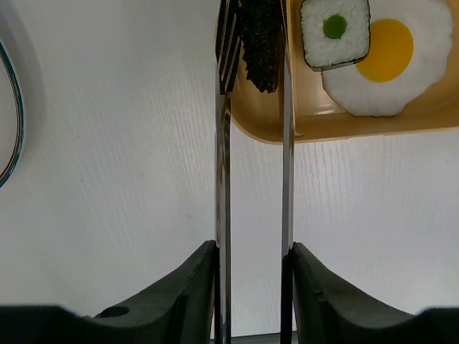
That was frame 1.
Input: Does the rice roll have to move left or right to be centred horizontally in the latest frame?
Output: Left
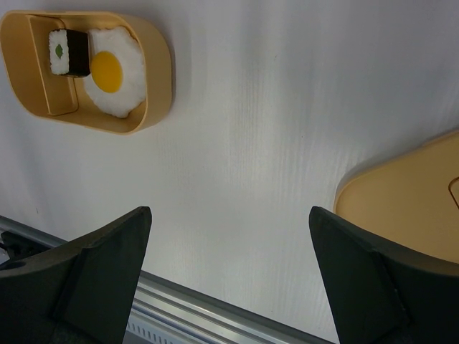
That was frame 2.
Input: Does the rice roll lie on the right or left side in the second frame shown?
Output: Left
